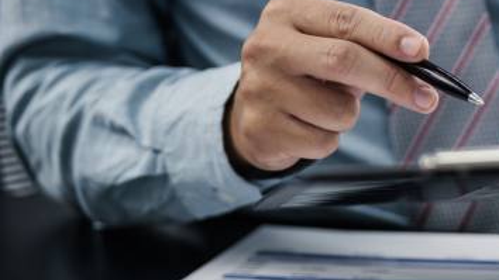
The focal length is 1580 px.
Operator: Find the true width of the black pen located at (x=440, y=79). Measure in metres. Number only.
Robot: 0.009
